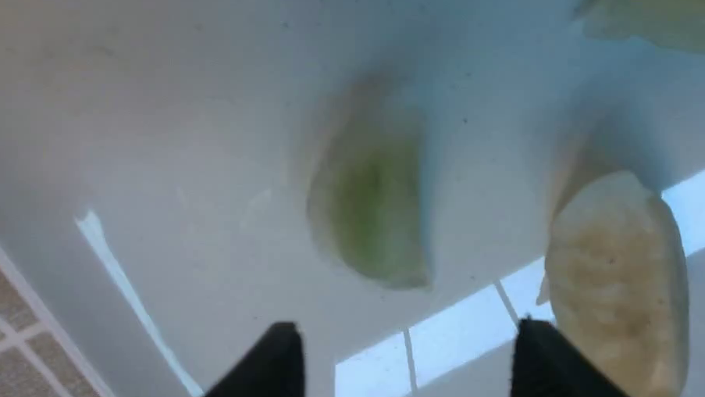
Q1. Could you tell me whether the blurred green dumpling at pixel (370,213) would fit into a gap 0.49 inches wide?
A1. No.

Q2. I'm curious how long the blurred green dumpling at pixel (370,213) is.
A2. That's around 3.6 centimeters.

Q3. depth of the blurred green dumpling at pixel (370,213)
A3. I'd estimate 15.5 centimeters.

